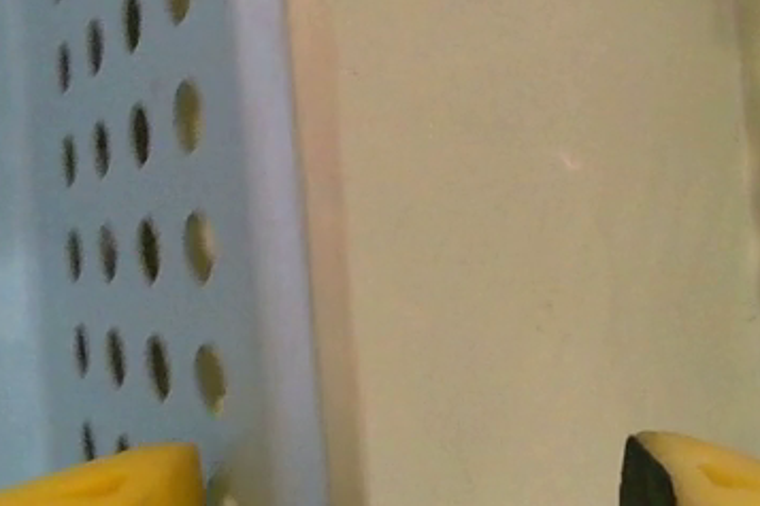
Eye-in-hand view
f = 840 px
Input: Suppose the planner flips the frame vertically. Which side, left or right, holds the blue basket @ (137, 81)?
Output: Left
Input: Cutting the print down the middle and keeping only the left piece, would you still have most of the yellow basket @ (539, 190)?
Output: No
